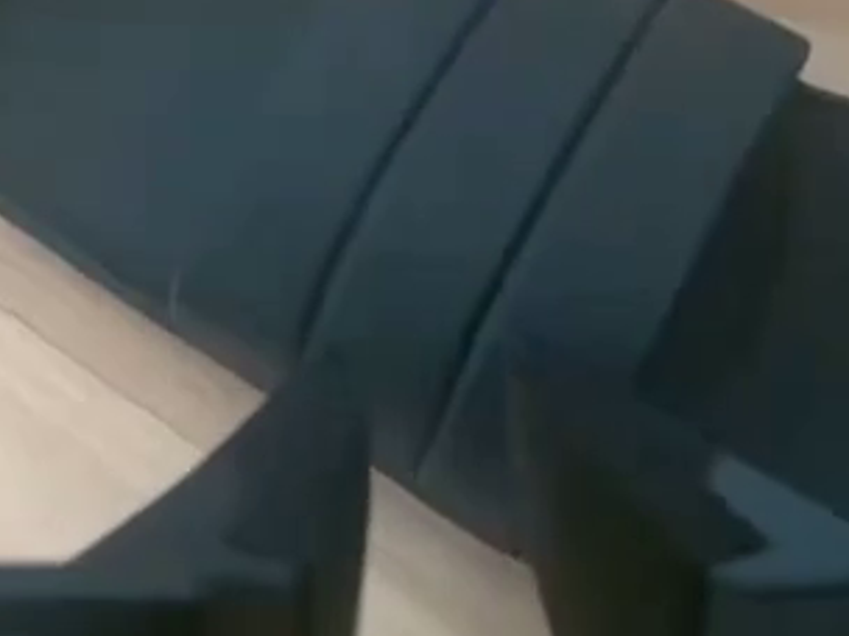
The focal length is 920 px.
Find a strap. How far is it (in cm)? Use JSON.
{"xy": [601, 269], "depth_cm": 12.6}
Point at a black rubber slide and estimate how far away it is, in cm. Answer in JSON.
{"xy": [453, 168], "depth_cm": 13.2}
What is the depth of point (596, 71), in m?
0.135
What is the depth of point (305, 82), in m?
0.143
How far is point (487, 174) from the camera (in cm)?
13.1
